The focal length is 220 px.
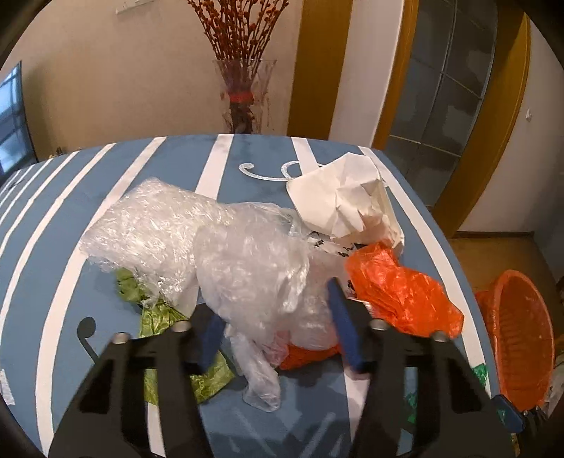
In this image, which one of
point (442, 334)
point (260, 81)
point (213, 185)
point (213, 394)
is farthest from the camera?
point (260, 81)

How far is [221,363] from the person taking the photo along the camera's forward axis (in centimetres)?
11.0

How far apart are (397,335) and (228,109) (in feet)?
1.59

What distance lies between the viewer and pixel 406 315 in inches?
4.61

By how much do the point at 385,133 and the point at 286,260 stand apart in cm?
87.3

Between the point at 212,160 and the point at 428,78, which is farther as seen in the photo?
the point at 428,78

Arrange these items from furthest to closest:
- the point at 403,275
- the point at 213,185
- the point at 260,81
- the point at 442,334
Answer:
1. the point at 260,81
2. the point at 213,185
3. the point at 403,275
4. the point at 442,334

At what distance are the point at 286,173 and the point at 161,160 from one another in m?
0.19

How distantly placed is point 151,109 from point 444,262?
0.94m

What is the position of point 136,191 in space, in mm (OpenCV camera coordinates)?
(-126, -33, 157)

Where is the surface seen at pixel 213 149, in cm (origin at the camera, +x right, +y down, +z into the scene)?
(-10.5, -12.3, 31.0)

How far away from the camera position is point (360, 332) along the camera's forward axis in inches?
2.80

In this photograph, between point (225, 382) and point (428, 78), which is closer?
point (225, 382)

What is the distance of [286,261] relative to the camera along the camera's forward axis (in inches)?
3.82

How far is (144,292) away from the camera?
0.12 m

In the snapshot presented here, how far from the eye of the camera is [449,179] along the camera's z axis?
49.88 inches

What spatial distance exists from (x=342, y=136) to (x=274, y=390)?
85.7cm

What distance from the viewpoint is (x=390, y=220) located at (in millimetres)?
167

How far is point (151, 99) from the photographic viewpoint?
1.963 feet

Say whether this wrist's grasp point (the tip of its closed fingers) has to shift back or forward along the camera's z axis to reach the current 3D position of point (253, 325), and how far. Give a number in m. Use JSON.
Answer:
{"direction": "back", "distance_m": 0.037}

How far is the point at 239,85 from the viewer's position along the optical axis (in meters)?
0.37

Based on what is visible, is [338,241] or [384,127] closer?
[338,241]

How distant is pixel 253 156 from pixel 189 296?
0.22 meters

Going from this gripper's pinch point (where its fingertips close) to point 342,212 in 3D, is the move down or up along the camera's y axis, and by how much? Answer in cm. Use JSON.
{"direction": "up", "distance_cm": 4.7}

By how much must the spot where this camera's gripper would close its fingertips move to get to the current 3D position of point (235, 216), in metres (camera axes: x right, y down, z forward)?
(-0.035, -0.044, 0.032)

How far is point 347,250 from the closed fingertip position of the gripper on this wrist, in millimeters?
57

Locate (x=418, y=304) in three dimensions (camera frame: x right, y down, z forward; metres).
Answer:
(0.096, 0.053, 0.124)
